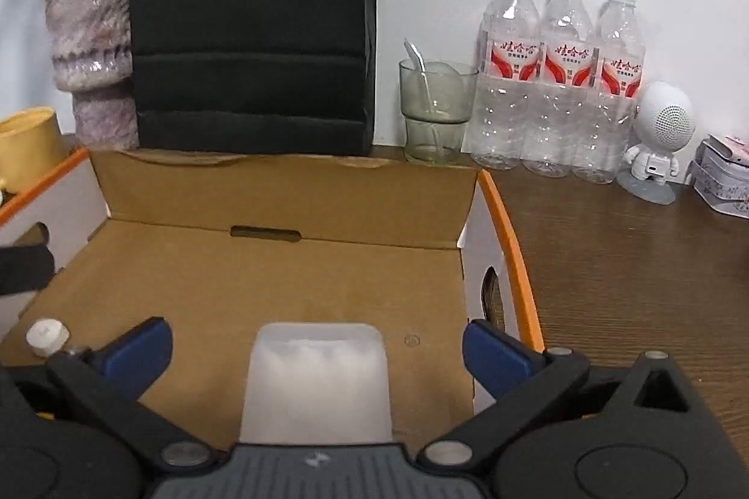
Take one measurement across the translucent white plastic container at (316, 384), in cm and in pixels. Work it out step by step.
True size ≈ 6.4 cm
Opposite edges: (246, 383), (389, 384)
Apparent size = √((389 - 246)² + (384 - 383)²) = 143 px
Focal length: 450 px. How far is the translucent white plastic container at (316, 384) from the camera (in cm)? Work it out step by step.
Distance from the camera = focal length · true size / apparent size = 450 · 6.4 / 143 = 20.1 cm
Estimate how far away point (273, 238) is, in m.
0.36
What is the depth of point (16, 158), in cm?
42.4
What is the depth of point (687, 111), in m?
0.36
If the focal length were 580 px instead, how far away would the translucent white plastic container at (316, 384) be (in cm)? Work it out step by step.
Distance from the camera = focal length · true size / apparent size = 580 · 6.4 / 143 = 26.0 cm
